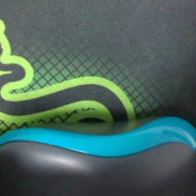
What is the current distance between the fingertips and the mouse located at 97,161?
~2.6 cm.
